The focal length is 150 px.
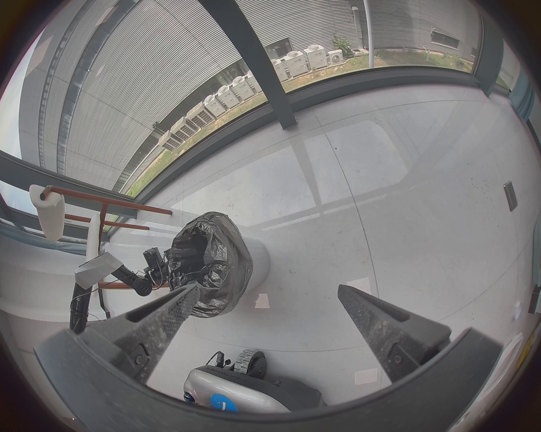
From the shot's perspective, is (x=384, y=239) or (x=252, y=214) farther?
(x=252, y=214)

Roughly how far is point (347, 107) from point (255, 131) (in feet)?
1.34

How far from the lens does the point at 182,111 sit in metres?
0.50

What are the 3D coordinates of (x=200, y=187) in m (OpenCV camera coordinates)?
(-0.363, -0.154, 0.706)

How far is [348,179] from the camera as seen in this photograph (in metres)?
0.43

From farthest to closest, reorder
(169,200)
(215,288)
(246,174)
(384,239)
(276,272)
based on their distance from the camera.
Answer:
(169,200) > (246,174) > (276,272) > (384,239) > (215,288)

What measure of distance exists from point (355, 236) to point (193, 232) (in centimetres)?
44.8

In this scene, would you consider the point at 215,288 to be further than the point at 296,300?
No

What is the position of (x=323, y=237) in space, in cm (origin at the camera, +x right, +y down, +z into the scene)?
(16.5, 6.4, 43.8)

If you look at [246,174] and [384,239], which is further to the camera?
[246,174]

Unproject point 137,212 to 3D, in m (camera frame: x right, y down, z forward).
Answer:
(-1.207, -0.043, 1.052)

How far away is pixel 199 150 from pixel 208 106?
0.772 ft

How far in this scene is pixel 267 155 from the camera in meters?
0.57

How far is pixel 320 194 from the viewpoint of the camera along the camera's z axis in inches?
18.13

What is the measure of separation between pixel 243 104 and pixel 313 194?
1.657ft

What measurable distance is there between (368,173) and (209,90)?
0.67 meters

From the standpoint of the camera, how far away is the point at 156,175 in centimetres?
84.0

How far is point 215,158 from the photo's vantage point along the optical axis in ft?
2.28

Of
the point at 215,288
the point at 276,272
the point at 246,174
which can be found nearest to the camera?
the point at 215,288

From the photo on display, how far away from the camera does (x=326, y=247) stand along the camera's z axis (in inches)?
16.88

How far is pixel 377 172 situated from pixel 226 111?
659mm

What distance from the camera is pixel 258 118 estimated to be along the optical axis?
1.825ft

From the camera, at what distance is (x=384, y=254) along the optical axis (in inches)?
13.94
